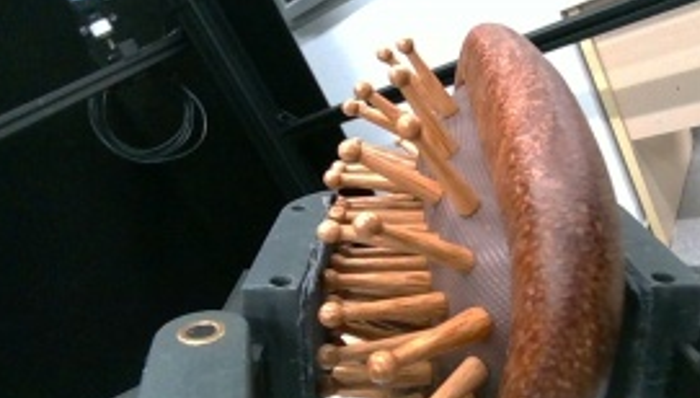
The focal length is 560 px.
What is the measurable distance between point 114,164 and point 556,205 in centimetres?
139.2

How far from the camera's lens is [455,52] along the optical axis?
1358mm

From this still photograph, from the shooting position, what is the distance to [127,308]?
133.1 cm

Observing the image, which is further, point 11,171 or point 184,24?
point 184,24

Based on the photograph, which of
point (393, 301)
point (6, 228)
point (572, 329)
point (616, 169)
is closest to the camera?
point (572, 329)

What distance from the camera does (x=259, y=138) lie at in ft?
4.766

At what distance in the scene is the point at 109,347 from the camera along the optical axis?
1296mm

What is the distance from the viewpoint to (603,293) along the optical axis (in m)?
0.066

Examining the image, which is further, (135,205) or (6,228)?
(135,205)

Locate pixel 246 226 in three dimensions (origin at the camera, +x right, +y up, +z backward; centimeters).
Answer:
(-26.8, -7.2, -151.3)

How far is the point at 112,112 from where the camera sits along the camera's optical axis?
4.428 feet

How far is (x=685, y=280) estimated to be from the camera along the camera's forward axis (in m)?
0.078

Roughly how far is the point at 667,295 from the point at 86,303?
136.6 centimetres

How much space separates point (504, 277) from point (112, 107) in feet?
4.625

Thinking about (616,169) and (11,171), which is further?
(616,169)

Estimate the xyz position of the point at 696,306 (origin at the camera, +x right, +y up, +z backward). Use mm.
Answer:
(50, -16, -77)

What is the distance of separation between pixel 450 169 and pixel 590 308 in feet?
0.112

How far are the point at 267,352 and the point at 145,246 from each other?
1.370 m

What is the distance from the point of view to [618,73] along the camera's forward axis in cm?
121.3

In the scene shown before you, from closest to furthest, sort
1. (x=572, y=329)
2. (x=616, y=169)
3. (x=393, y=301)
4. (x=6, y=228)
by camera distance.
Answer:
(x=572, y=329) → (x=393, y=301) → (x=6, y=228) → (x=616, y=169)

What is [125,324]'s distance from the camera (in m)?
1.324

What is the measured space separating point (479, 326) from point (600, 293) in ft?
0.065

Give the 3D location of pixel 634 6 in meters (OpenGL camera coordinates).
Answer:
(0.445, 0.301, -0.840)
